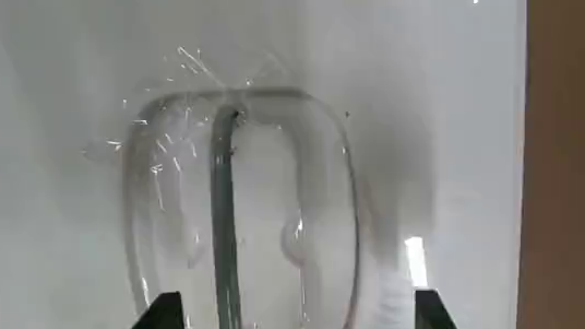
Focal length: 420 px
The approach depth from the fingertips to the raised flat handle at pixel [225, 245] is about 18mm.
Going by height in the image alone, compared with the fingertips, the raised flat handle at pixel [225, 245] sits higher.
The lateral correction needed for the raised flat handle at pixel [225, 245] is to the left.
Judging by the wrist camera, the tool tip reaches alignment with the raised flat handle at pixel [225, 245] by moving up.
